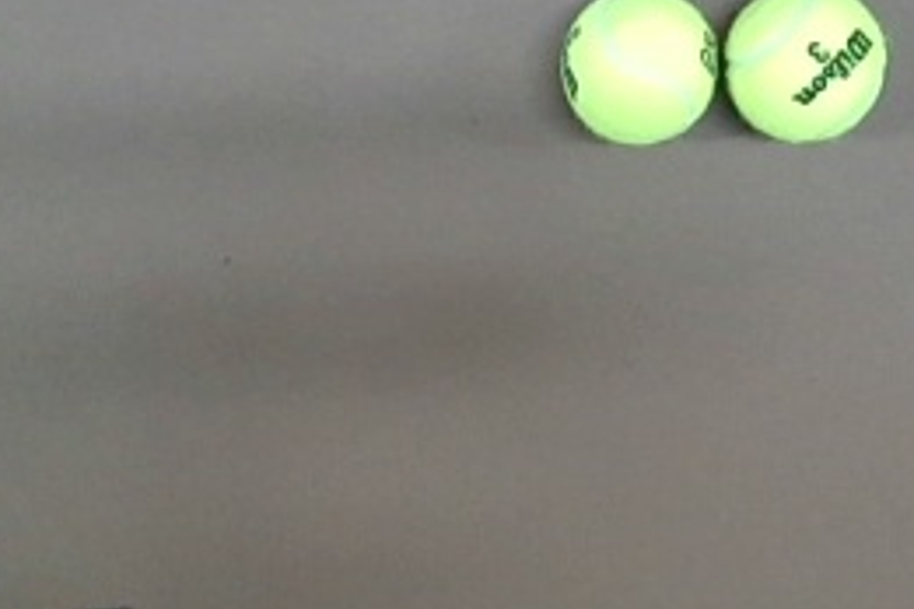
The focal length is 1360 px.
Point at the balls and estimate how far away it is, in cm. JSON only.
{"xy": [642, 68], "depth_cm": 55.7}
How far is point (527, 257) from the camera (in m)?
0.637
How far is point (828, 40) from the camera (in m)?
0.554
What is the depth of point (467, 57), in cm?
62.1
